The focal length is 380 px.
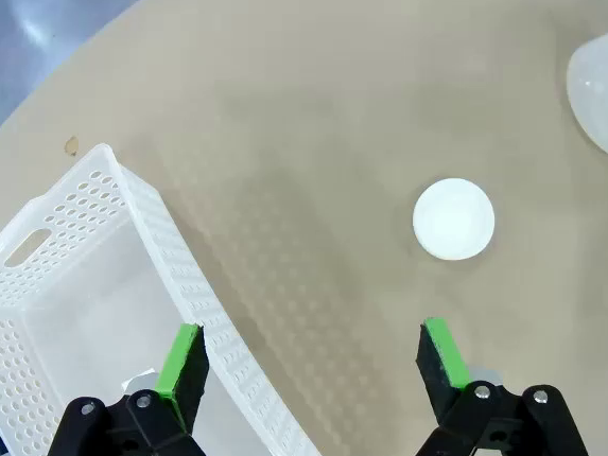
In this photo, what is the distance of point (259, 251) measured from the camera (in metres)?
0.260

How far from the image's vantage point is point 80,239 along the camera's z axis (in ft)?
0.849

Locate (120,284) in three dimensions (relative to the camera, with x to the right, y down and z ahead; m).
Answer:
(-0.141, 0.044, 0.270)

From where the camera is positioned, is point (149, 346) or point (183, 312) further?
point (149, 346)

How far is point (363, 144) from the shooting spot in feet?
0.850

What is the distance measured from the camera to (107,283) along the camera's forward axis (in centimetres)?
27.2

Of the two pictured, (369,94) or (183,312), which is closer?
(183,312)

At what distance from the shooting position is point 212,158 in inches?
10.71

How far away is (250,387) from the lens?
21.8 centimetres

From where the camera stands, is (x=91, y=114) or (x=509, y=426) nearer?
(x=509, y=426)

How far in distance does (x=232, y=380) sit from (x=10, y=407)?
0.203 metres

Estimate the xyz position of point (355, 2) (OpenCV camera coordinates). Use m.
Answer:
(0.041, -0.183, 0.274)

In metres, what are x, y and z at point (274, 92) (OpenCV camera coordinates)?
(-0.022, -0.100, 0.272)

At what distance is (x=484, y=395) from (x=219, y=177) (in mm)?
227

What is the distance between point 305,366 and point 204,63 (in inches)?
9.54

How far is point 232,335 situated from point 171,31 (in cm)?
25.7

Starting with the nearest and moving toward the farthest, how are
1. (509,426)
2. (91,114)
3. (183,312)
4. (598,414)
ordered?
(509,426)
(183,312)
(598,414)
(91,114)

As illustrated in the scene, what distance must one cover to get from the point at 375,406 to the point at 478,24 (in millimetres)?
301

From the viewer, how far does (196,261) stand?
0.871 ft

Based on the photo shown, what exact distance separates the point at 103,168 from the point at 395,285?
0.200m

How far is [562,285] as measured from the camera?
229 mm

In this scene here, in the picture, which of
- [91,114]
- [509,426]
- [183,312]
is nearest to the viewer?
[509,426]

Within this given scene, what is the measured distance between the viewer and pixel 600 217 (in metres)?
0.229
